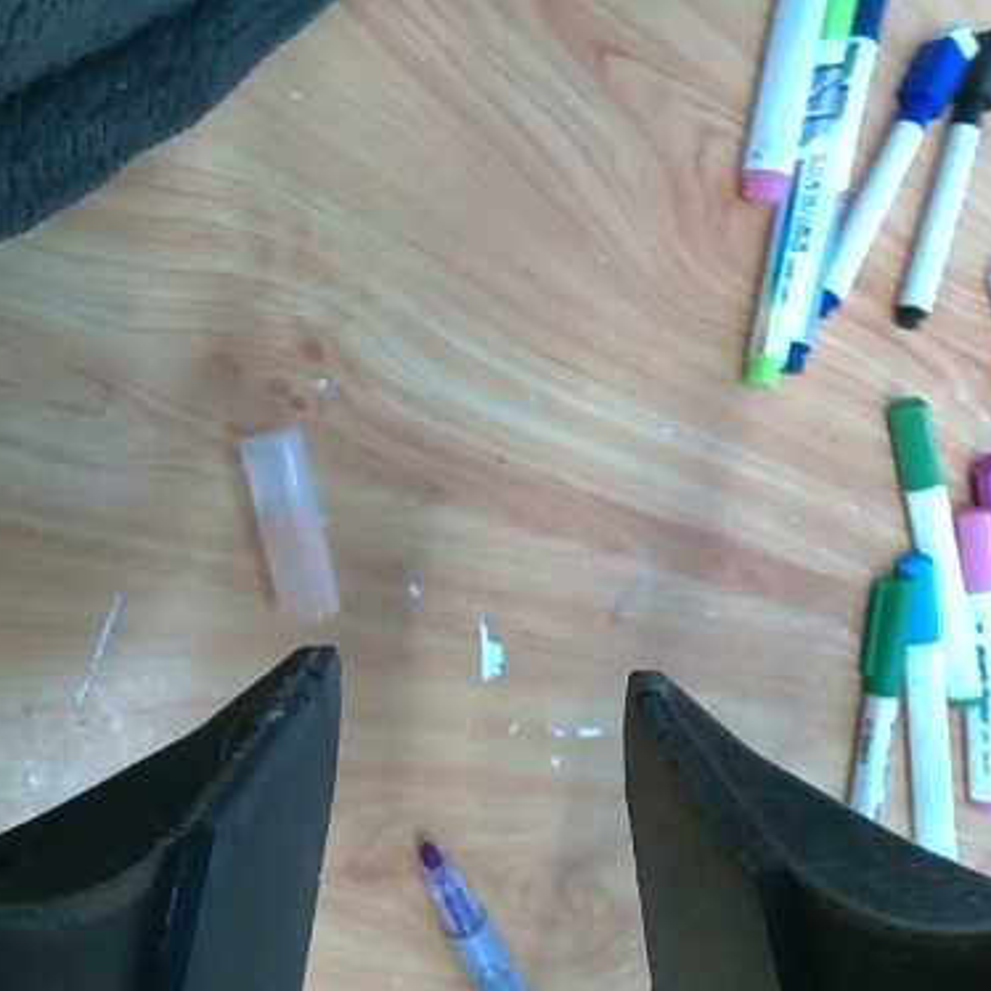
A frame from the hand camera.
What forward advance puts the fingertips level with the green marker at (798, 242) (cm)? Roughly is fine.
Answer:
17 cm
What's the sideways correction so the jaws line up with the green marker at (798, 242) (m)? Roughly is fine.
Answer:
0.09 m to the right
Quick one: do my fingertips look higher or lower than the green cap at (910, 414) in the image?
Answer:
lower
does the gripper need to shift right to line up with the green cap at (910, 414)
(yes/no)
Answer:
yes
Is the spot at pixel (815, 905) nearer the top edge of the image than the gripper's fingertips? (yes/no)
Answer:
no
